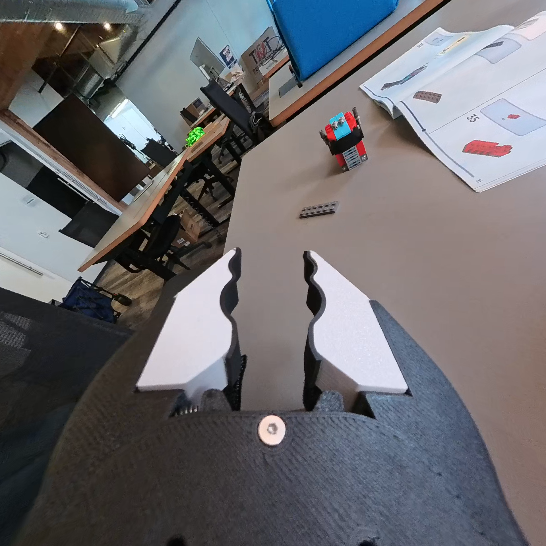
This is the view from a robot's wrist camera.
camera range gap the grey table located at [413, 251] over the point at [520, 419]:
0.074m.
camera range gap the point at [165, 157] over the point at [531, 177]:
2.946m.
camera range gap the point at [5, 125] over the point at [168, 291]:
3.624m.
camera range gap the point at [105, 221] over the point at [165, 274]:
0.431m.
